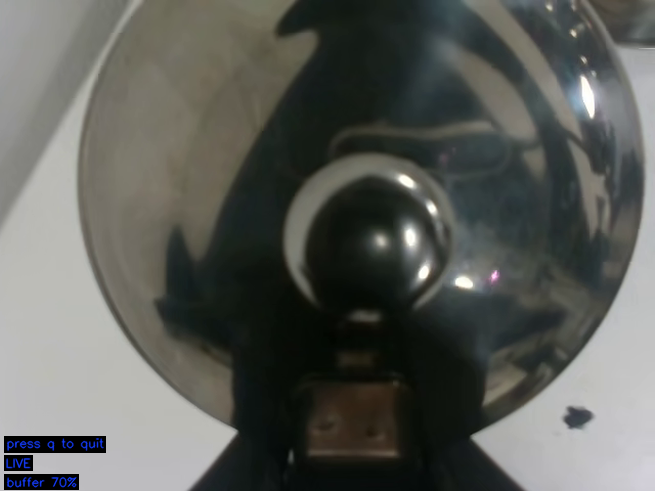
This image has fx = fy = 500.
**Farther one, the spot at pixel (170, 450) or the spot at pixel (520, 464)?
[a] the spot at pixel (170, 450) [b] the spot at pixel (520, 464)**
[a] the spot at pixel (170, 450)

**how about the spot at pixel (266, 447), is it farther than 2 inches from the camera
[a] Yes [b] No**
[a] Yes

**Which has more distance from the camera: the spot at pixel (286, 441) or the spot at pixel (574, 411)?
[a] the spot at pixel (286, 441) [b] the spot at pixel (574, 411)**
[b] the spot at pixel (574, 411)

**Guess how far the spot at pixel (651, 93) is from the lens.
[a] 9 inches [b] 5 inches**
[a] 9 inches

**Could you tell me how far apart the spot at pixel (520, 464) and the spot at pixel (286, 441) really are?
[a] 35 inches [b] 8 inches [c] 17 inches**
[b] 8 inches

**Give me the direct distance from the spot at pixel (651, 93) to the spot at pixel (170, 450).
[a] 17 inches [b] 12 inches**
[b] 12 inches

